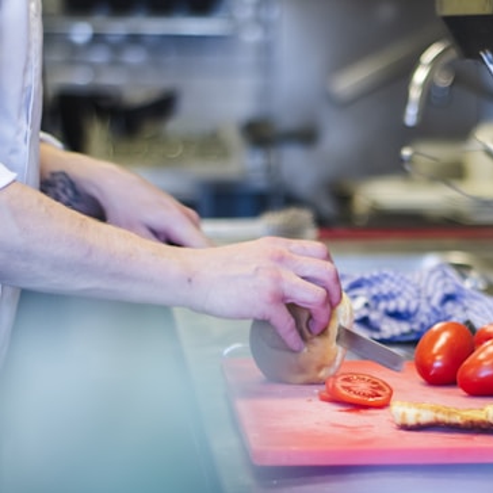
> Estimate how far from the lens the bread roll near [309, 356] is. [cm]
Close to 232.2cm.
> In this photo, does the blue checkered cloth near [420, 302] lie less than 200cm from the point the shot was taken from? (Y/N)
N
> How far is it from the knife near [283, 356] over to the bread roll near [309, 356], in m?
Close to 0.028m.
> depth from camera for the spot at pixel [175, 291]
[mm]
It's 2190mm away.
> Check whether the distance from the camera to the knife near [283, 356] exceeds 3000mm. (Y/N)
N
